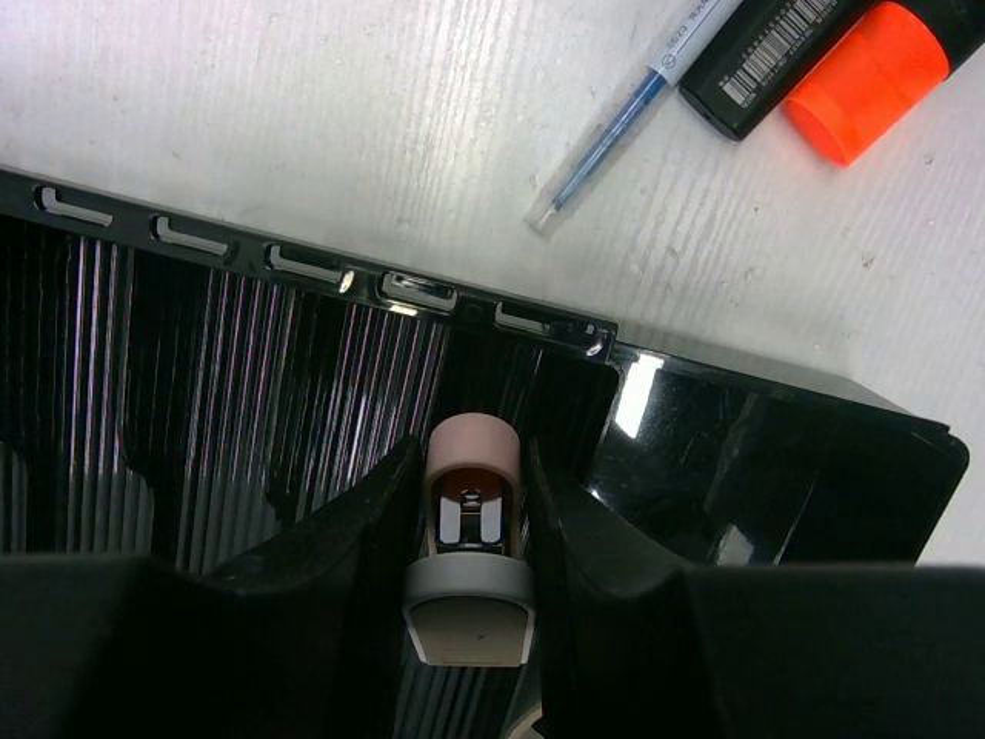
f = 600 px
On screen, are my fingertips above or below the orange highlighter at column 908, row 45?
Below.
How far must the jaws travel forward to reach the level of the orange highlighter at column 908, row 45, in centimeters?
8.2 cm.
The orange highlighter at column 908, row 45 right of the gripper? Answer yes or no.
Yes.
